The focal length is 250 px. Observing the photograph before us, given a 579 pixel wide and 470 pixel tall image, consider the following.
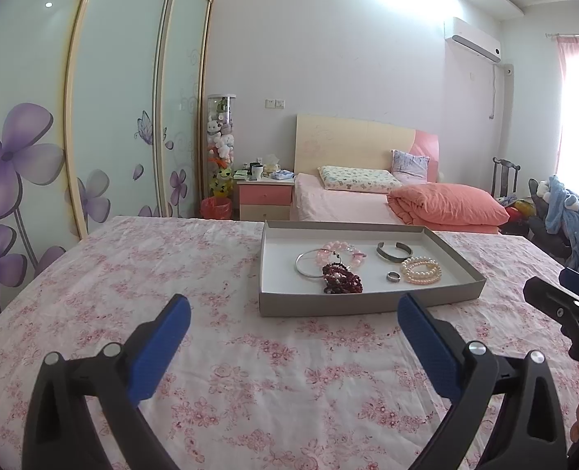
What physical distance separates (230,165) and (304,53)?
49.33 inches

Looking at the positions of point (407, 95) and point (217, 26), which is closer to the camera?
point (217, 26)

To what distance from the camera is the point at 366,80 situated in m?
1.969

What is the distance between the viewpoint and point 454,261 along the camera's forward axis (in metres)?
0.365

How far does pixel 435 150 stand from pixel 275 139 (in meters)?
1.635

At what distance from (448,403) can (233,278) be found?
0.303 metres

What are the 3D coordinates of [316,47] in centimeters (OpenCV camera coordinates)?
(23.9, -171.5, 182.6)

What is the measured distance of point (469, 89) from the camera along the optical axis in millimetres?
1947

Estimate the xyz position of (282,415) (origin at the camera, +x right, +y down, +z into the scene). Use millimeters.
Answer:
(-6, 147, 165)

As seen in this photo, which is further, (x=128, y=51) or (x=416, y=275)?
(x=128, y=51)

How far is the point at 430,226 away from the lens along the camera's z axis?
1.212 metres

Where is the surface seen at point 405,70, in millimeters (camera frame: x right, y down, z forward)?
(1150, -1628, 1905)

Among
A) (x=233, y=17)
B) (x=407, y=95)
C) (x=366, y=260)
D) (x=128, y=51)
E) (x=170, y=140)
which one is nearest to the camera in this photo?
(x=366, y=260)

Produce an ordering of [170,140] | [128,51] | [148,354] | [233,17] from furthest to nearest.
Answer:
[233,17], [170,140], [128,51], [148,354]

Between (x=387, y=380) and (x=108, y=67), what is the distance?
52.69 inches

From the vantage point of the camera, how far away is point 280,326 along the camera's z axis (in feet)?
0.866

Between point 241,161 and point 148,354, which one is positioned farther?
point 241,161

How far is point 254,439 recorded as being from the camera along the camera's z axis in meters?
0.143

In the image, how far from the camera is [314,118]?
6.777 ft

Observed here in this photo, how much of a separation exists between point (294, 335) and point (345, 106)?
2.294m

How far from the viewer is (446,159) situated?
2298mm

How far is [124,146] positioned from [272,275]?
1149 millimetres

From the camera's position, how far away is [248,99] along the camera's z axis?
6.632 feet
